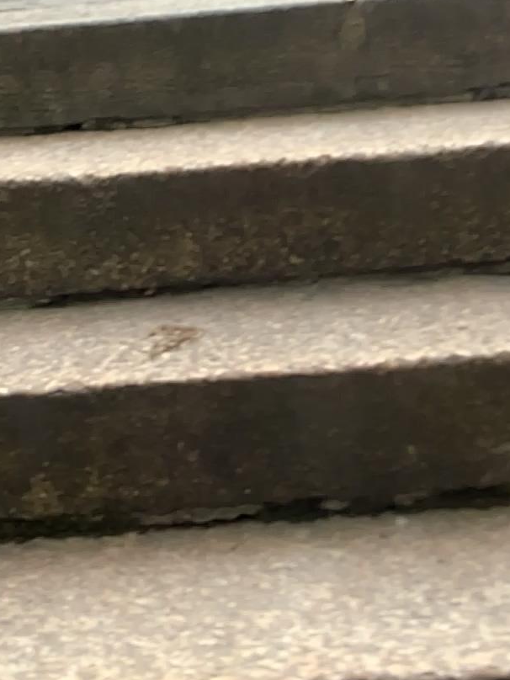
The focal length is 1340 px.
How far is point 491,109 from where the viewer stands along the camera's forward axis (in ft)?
5.97

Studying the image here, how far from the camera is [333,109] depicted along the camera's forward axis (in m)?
1.92

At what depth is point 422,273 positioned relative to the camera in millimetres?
1727

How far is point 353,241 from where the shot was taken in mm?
1709

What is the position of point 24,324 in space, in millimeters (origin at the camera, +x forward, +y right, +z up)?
(1650, -282, 20)

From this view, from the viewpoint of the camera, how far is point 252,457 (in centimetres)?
148

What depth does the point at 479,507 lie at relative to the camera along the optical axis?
4.89 ft

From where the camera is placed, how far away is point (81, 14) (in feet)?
6.38

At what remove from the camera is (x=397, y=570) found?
54.0 inches

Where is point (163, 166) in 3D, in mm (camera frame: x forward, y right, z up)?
(1700, -117, 221)

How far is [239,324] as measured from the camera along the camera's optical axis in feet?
5.23
